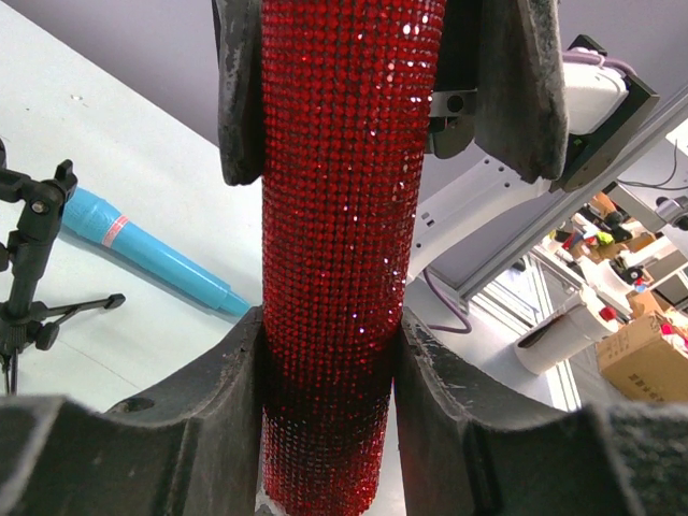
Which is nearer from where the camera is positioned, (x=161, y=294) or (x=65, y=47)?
(x=161, y=294)

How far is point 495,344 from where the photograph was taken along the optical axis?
0.828 meters

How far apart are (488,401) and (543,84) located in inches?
2.55

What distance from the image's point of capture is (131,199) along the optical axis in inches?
22.35

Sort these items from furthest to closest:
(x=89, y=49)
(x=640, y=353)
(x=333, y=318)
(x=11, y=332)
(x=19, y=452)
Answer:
(x=640, y=353), (x=89, y=49), (x=11, y=332), (x=333, y=318), (x=19, y=452)

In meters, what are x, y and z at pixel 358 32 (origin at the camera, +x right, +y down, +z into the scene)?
(0.003, -0.041, 0.084)

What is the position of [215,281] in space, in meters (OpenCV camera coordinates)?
(-0.144, 0.026, 0.517)

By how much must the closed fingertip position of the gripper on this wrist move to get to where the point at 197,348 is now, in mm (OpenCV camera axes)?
(-151, 76, 335)

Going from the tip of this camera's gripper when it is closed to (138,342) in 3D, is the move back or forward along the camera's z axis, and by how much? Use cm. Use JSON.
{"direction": "forward", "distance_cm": 30.0}

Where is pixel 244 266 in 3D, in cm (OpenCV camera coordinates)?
(-13.1, 1.1, 60.7)

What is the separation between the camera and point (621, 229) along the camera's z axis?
122.6 centimetres

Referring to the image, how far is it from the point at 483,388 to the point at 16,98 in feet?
2.257

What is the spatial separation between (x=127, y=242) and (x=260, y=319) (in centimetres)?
41.4

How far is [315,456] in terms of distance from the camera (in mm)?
123

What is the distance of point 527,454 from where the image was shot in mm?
47

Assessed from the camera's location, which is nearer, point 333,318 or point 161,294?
point 333,318

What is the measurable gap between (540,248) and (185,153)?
0.980 metres

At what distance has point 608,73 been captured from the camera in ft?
1.278

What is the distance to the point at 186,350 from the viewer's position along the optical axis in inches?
18.65

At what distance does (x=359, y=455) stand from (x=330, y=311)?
0.047 metres

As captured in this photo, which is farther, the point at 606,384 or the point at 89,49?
the point at 606,384

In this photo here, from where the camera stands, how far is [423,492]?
0.090 m

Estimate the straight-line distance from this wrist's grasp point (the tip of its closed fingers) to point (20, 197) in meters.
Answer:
0.225

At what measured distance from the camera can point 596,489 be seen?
36 millimetres

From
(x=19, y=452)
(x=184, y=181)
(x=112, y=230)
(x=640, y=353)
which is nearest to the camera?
(x=19, y=452)

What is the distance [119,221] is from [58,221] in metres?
0.217

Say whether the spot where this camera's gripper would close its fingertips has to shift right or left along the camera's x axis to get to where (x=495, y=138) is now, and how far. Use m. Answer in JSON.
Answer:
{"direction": "right", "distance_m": 0.043}
